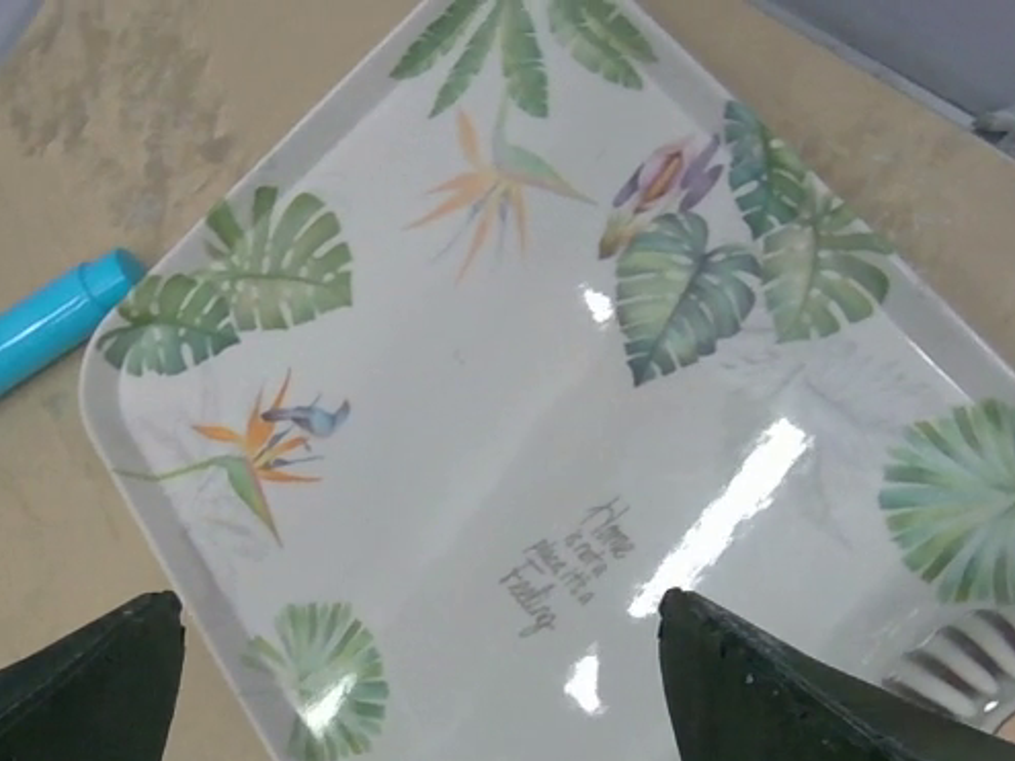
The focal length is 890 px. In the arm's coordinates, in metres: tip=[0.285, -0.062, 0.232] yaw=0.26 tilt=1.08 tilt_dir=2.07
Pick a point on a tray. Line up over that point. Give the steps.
Tray: pixel (458, 411)
Spot straight below the gripper: (636, 680)
Error right in the image ~ -0.066 m
Error up in the image ~ 0.111 m
Image right, in the arm's axes = (cos(yaw), sin(yaw)) = (cos(0.26), sin(0.26)) = (0.966, 0.257)
Image up, in the arm's axes = (-sin(yaw), cos(yaw)) = (-0.257, 0.966)
Move = error right * image right + error up * image up = -0.066 * (0.966, 0.257) + 0.111 * (-0.257, 0.966) = (-0.092, 0.090) m
Goal = tip + move = (0.285, -0.062) + (-0.092, 0.090) = (0.193, 0.028) m
Length of the move = sqrt((-0.092)**2 + 0.090**2) = 0.129 m
Already lined up (within 0.02 m)? 0.129 >= 0.02, so no
